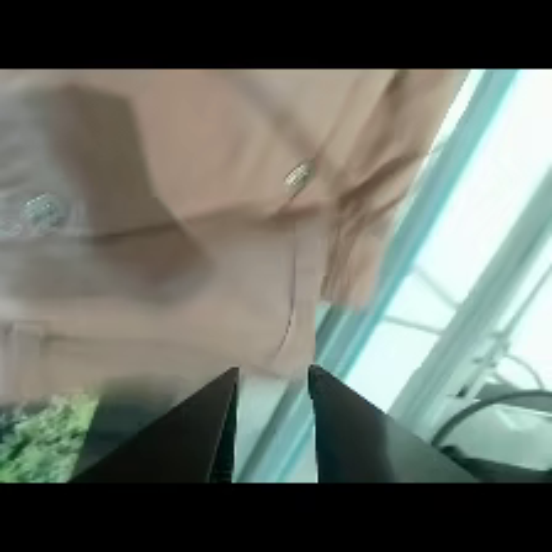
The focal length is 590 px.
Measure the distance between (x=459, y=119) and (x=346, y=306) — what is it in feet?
0.338

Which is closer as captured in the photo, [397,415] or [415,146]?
[415,146]

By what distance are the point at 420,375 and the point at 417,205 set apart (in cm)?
11.1

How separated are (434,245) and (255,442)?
14.9 centimetres

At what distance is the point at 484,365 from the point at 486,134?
0.475 ft

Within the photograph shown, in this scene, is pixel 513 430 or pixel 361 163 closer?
pixel 361 163

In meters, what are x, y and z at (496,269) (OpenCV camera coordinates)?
(0.125, -0.008, 0.310)

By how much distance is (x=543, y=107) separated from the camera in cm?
26.4

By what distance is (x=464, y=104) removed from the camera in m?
0.254

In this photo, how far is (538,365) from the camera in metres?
0.359

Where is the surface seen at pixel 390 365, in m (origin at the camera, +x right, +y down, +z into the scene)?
(0.075, 0.045, 0.331)

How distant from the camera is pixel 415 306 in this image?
0.311m

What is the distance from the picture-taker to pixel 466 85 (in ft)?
0.823

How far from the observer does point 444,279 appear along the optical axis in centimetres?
30.6

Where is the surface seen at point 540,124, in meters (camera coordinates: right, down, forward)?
(0.129, -0.073, 0.269)

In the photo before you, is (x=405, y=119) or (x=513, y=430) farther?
(x=513, y=430)

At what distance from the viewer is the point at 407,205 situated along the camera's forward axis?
27.6cm

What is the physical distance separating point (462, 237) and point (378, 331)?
6.5 cm

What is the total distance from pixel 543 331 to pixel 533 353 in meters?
0.016

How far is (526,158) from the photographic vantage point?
27.7cm

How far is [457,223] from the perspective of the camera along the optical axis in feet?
0.946
